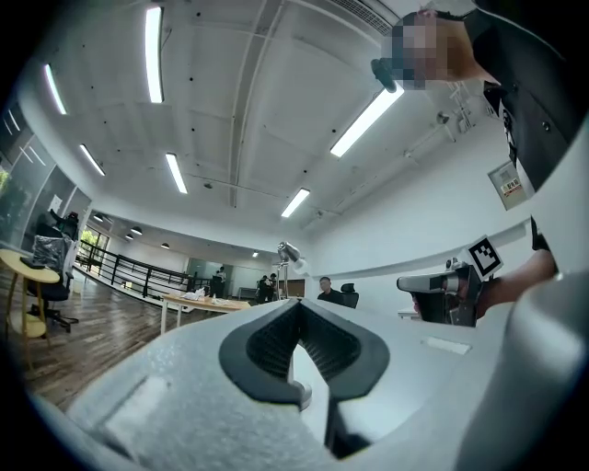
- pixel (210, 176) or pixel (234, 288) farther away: pixel (234, 288)
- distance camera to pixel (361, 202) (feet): 10.1
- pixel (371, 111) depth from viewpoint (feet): 3.7
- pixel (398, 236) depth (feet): 6.9
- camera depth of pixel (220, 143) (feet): 7.8
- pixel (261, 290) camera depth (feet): 16.1
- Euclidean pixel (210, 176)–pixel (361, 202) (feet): 12.9
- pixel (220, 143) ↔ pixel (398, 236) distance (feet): 12.7
